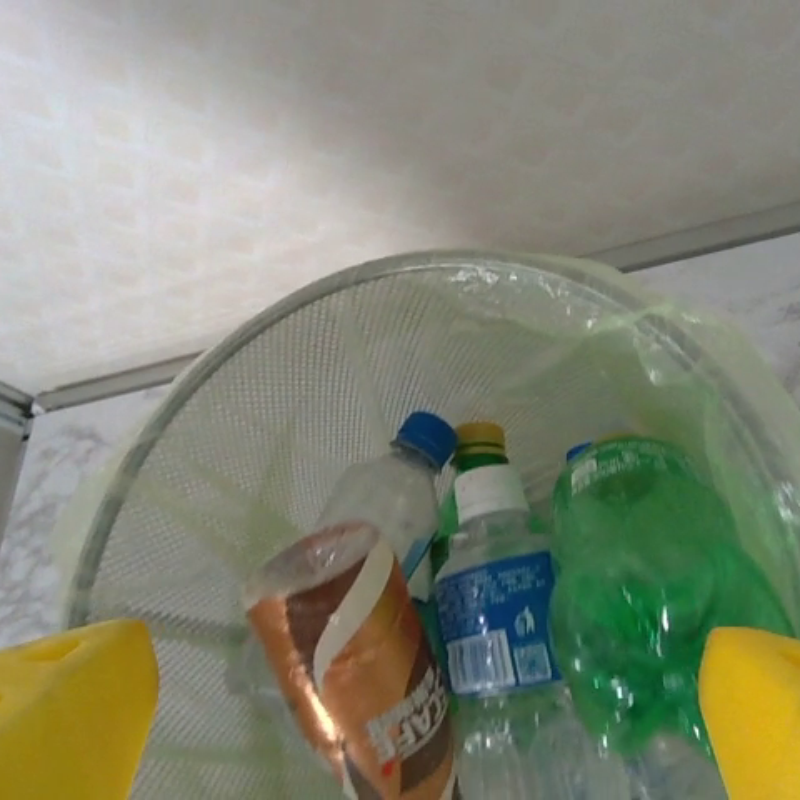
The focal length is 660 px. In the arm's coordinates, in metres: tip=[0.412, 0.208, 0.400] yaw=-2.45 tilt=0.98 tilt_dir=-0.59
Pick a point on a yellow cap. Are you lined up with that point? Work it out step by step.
Yellow cap: at (479, 437)
Where the gripper would land if it went straight down: (574, 703)
Gap right in the picture ≈ -0.063 m
Gap up in the picture ≈ 0.140 m
Picture right, in the arm's axes = (cos(yaw), sin(yaw)) = (cos(-2.45), sin(-2.45)) = (-0.770, -0.638)
Picture up, in the arm's axes = (-sin(yaw), cos(yaw)) = (0.638, -0.770)
Move = gap right × picture right + gap up × picture up = -0.063 × (-0.770, -0.638) + 0.140 × (0.638, -0.770) = (0.138, -0.068) m
Target = tip + move = (0.412, 0.208) + (0.138, -0.068) = (0.550, 0.140) m
Length of the move = √(0.138² + (-0.068)²) = 0.154 m
Lined up (within 0.02 m)? 0.154 ≥ 0.02, so no
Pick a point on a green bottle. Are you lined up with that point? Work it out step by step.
Green bottle: at (652, 565)
Where the gripper would land if it went straight down: (574, 703)
Gap right in the picture ≈ 0.025 m
Gap up in the picture ≈ 0.032 m
Picture right, in the arm's axes = (cos(yaw), sin(yaw)) = (cos(-2.45), sin(-2.45)) = (-0.770, -0.638)
Picture up, in the arm's axes = (-sin(yaw), cos(yaw)) = (0.638, -0.770)
Move = gap right × picture right + gap up × picture up = 0.025 × (-0.770, -0.638) + 0.032 × (0.638, -0.770) = (0.001, -0.041) m
Target = tip + move = (0.412, 0.208) + (0.001, -0.041) = (0.413, 0.167) m
Length of the move = √(0.001² + (-0.041)²) = 0.041 m
Lined up (within 0.02 m)? 0.041 ≥ 0.02, so no
